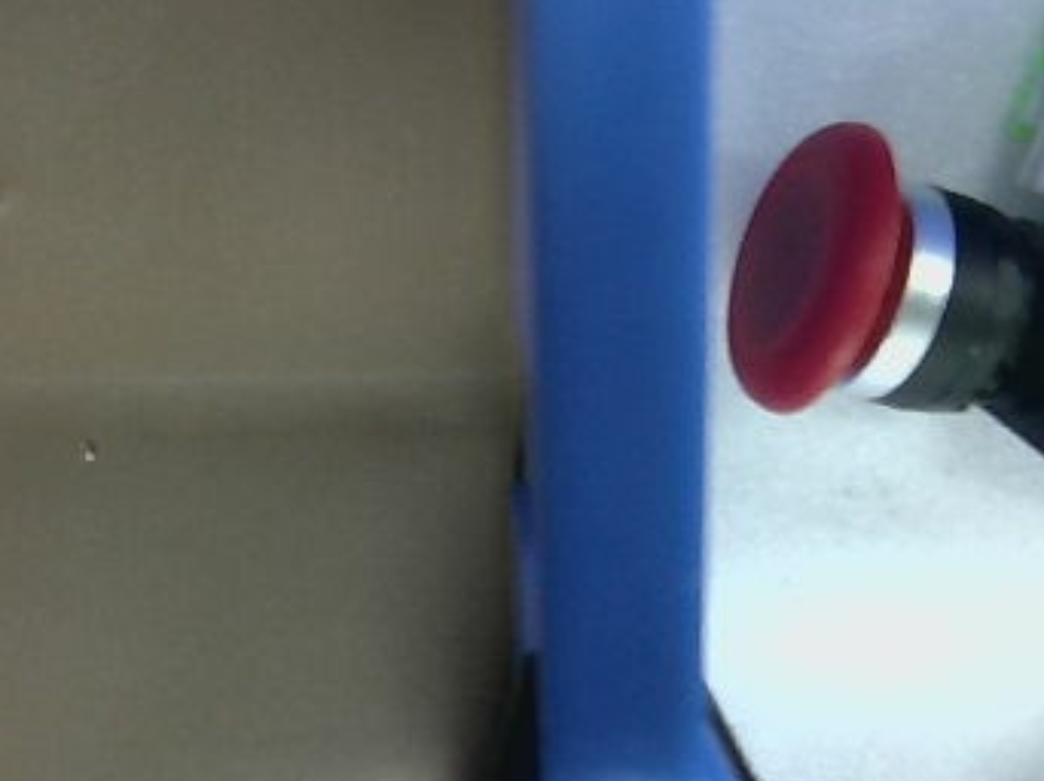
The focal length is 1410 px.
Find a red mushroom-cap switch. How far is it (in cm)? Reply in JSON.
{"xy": [822, 251], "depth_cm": 18.1}
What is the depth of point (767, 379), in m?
0.190
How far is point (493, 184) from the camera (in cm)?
22.1
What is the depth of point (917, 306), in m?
0.174
